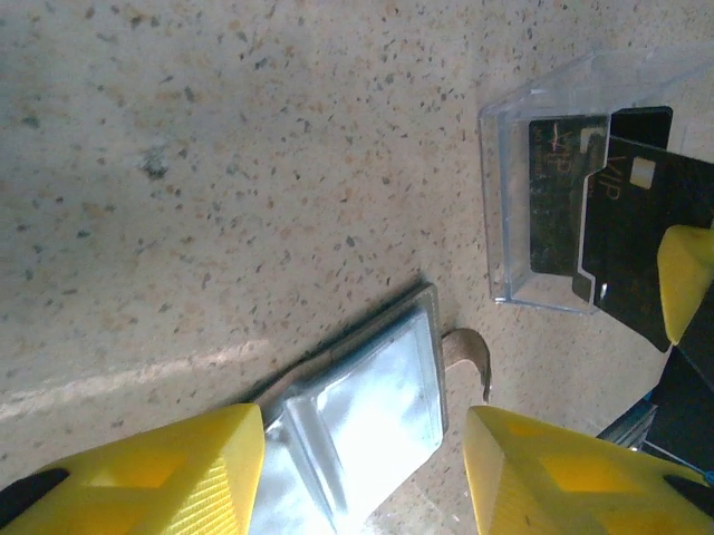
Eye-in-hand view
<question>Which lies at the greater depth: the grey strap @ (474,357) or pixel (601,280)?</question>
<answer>The grey strap @ (474,357) is more distant.</answer>
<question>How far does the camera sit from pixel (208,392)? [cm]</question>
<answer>Estimated at 14.3 centimeters.</answer>
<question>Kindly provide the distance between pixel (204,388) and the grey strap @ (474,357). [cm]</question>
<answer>About 15.7 centimeters, straight-line.</answer>
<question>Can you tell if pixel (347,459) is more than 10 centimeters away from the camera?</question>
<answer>yes</answer>
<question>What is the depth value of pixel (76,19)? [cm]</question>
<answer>About 9.2 centimeters.</answer>
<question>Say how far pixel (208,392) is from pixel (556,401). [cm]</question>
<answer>That's roughly 31.2 centimeters.</answer>
